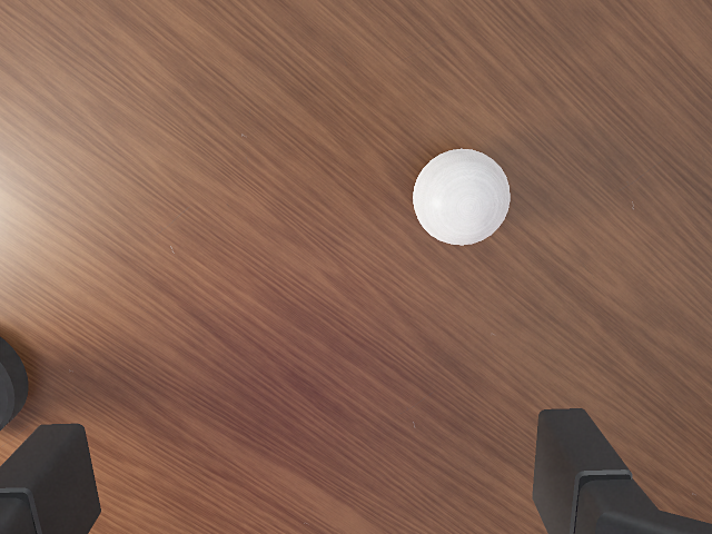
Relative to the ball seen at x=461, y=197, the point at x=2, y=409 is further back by 8.7 centimeters.
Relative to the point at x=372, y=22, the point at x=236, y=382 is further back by 7.7 centimeters.
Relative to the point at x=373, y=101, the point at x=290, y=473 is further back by 8.8 centimeters.
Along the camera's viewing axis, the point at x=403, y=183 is 35.5 centimeters out.
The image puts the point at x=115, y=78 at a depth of 33.6 centimeters.
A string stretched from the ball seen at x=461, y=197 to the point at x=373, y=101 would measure 8.8 centimeters.
